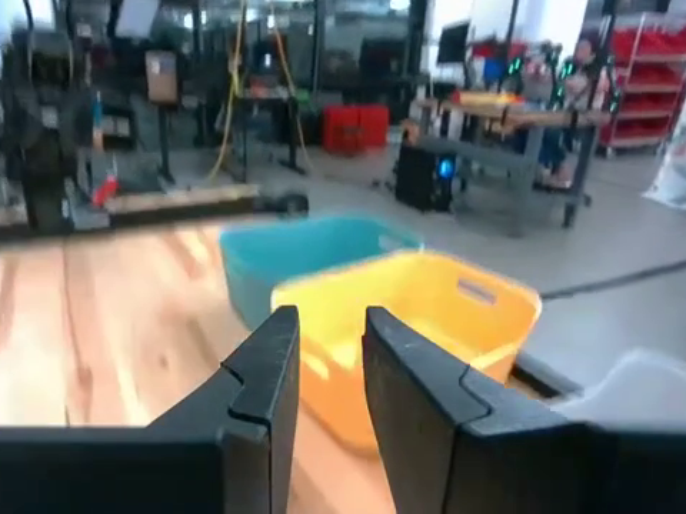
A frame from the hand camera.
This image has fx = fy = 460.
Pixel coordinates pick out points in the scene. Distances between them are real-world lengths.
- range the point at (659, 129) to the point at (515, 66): 2.98 meters.
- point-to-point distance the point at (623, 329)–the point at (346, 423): 2.37 meters.
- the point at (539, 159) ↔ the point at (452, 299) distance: 3.47 meters.
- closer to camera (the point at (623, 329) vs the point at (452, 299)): The point at (452, 299).
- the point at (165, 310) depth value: 0.49 meters.
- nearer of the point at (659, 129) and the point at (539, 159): The point at (539, 159).
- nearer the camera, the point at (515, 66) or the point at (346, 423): The point at (346, 423).
